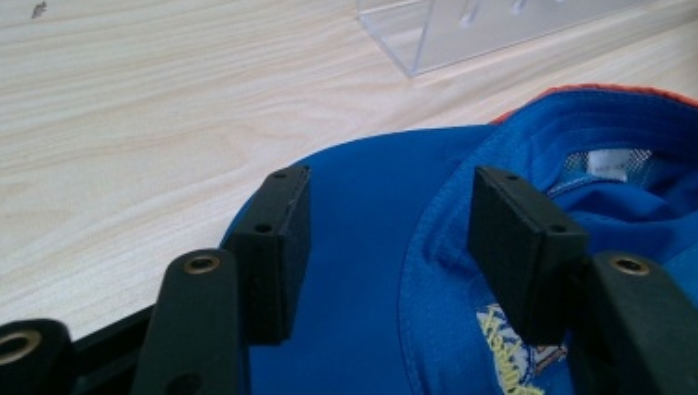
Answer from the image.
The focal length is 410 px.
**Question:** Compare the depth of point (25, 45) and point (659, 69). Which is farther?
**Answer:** Point (659, 69)

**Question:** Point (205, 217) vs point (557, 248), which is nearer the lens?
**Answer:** Point (557, 248)

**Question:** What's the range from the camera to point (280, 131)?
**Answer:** 20.1 cm

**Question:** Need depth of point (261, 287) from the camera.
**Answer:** 8.1 cm

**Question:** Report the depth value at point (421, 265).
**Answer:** 15.2 cm

